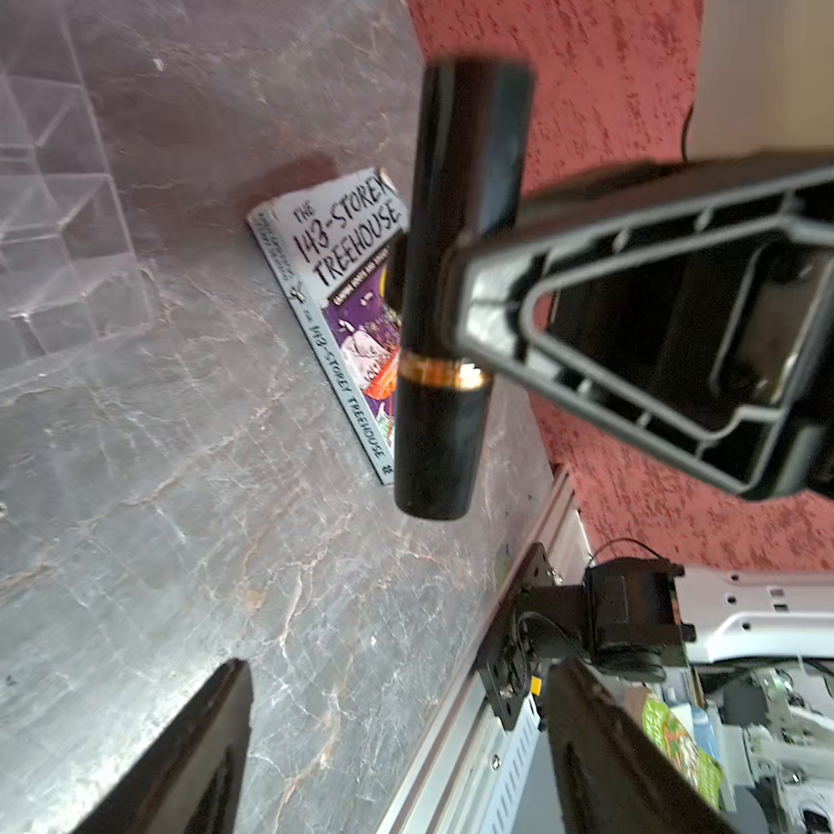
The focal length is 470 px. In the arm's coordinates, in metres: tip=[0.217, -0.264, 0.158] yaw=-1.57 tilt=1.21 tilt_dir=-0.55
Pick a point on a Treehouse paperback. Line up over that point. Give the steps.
Treehouse paperback: pixel (345, 290)
Spot straight below the gripper: (76, 670)
Gap right in the image ≈ 0.098 m
Gap up in the image ≈ 0.217 m
Image right, in the arm's axes = (cos(yaw), sin(yaw)) = (cos(-1.57), sin(-1.57)) = (0.001, -1.000)
Image up, in the arm's axes = (-sin(yaw), cos(yaw)) = (1.000, 0.001)
Move = gap right × image right + gap up × image up = 0.098 × (0.001, -1.000) + 0.217 × (1.000, 0.001) = (0.217, -0.098) m
Goal = tip + move = (0.217, -0.264) + (0.217, -0.098) = (0.434, -0.362) m
Length of the move = √(0.217² + (-0.098)²) = 0.238 m
Lined up already (within 0.02 m)? 0.238 ≥ 0.02, so no
